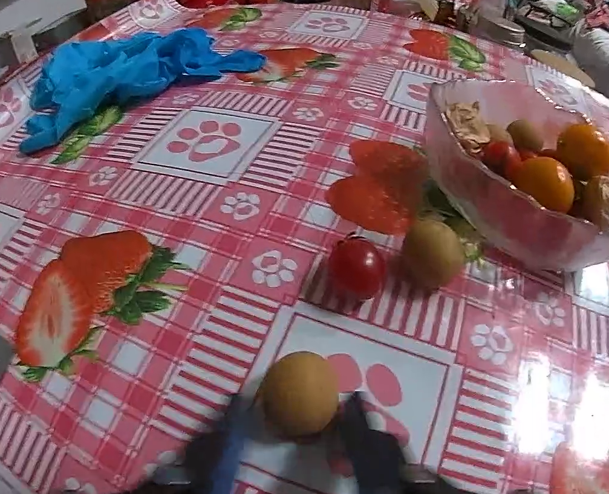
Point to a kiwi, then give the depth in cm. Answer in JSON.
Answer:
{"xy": [432, 252], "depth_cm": 13.9}

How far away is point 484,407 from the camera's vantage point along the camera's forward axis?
0.119 metres

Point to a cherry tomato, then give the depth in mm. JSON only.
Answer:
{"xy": [357, 267], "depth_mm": 137}

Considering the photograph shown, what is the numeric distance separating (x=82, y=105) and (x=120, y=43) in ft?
0.491

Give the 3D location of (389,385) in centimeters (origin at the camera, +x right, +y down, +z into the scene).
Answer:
(3.2, 5.0, 12.6)

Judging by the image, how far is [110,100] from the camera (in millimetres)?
258

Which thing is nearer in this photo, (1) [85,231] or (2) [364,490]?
(2) [364,490]

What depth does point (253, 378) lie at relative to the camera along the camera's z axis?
128 mm

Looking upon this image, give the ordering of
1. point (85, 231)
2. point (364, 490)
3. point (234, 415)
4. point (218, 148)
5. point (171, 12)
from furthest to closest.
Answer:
point (171, 12), point (218, 148), point (85, 231), point (234, 415), point (364, 490)

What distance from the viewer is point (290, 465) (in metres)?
0.108

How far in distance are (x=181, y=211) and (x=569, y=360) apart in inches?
7.83

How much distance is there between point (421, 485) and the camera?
0.067m

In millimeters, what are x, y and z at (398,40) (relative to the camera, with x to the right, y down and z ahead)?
(96, -218, 336)

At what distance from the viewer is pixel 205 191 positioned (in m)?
0.190

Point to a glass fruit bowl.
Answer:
[532, 224]

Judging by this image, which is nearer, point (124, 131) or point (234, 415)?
point (234, 415)

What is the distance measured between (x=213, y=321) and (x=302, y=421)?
2.30 inches

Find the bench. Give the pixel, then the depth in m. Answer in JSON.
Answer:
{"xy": [205, 140], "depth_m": 0.219}

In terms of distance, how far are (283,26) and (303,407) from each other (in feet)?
1.284

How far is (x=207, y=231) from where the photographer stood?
6.76 inches

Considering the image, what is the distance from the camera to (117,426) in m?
0.115
